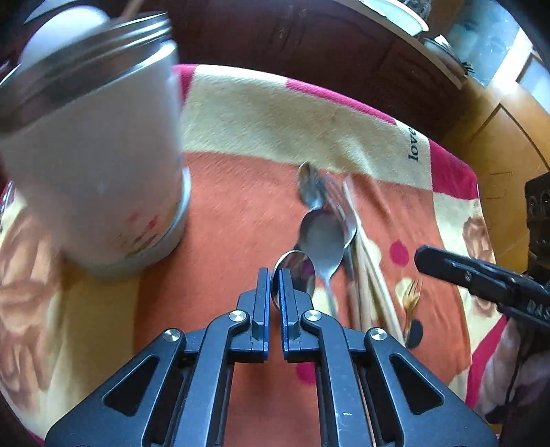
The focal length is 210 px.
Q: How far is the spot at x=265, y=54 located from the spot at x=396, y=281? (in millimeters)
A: ~856 millimeters
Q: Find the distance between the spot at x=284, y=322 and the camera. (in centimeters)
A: ~8.0 centimeters
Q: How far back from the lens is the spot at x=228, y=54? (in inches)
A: ~24.0 inches
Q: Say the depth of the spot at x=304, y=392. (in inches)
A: ~4.1 inches
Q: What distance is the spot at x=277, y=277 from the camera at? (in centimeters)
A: ~12.7 centimeters
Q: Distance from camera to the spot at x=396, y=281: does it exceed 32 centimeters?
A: no
